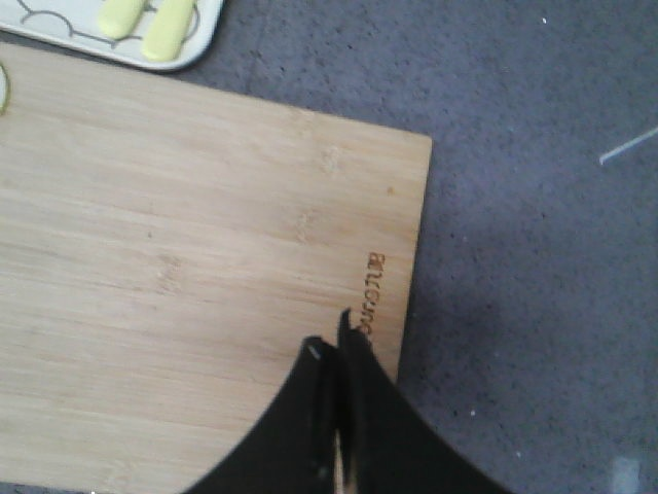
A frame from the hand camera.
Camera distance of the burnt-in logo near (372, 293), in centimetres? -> 30.6
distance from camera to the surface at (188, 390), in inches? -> 11.1
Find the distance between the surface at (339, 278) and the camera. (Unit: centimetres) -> 30.4
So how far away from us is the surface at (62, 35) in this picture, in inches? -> 12.1
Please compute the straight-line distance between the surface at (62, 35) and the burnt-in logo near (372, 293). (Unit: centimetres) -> 24.4
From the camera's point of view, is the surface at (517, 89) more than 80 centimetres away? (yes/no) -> No
